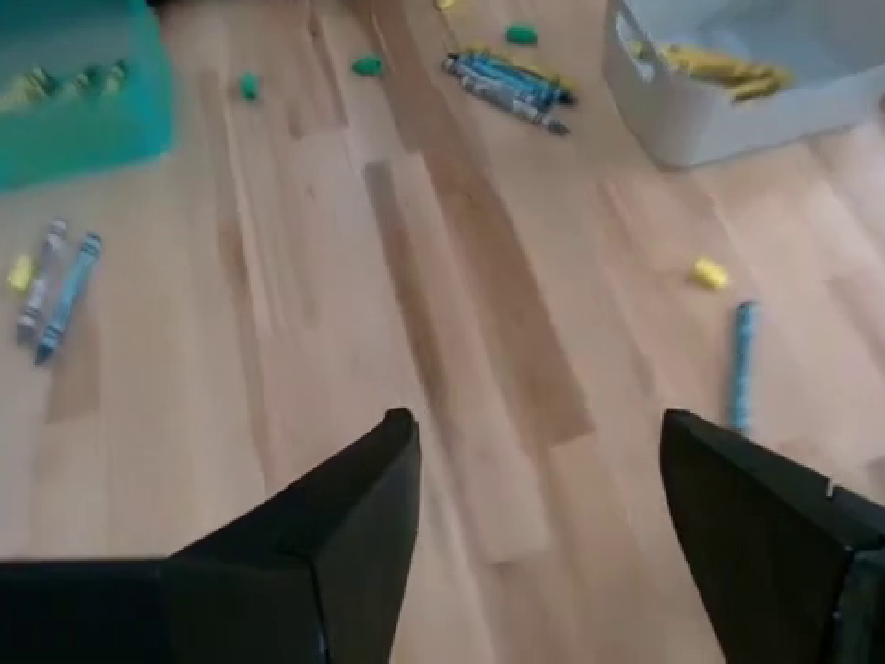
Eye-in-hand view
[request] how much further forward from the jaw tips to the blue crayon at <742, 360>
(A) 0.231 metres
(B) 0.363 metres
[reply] (A)
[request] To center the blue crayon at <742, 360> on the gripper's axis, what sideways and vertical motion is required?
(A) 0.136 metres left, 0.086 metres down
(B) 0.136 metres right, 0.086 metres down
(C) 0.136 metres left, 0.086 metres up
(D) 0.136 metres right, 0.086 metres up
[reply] (B)
